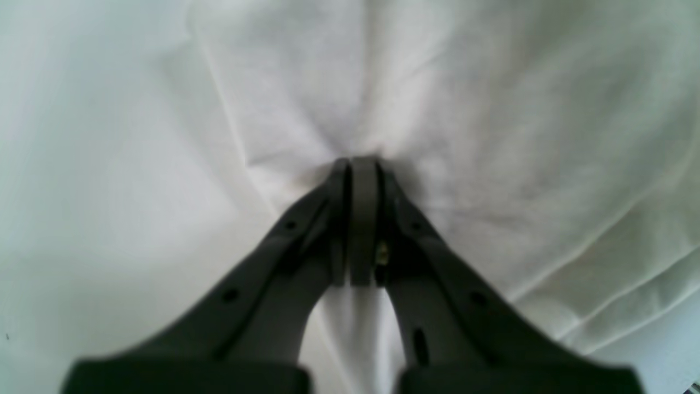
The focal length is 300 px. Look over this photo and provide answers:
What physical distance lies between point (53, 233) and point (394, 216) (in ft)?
0.467

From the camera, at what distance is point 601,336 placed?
0.128 metres

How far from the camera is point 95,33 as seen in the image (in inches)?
4.24

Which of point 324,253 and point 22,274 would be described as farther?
point 22,274

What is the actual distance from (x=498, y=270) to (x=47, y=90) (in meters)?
0.193

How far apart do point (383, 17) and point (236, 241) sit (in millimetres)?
105

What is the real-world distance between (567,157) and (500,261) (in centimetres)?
5.0

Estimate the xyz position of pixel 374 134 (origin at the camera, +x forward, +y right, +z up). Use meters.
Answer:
(0.120, 0.007, 0.027)

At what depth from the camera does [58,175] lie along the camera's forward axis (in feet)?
0.383

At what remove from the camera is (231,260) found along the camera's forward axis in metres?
0.127

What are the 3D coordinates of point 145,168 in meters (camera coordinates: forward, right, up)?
(0.117, -0.083, 0.012)

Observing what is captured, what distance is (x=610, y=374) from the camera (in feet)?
0.138

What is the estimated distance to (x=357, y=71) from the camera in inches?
4.50

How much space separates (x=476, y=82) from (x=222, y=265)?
128 mm

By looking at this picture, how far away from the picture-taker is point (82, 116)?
0.368ft

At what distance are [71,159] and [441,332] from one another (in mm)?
147

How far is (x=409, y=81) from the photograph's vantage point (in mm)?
114

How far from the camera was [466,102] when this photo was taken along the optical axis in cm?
11.6

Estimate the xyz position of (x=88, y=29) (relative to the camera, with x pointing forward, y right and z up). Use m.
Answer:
(0.108, -0.099, 0.063)
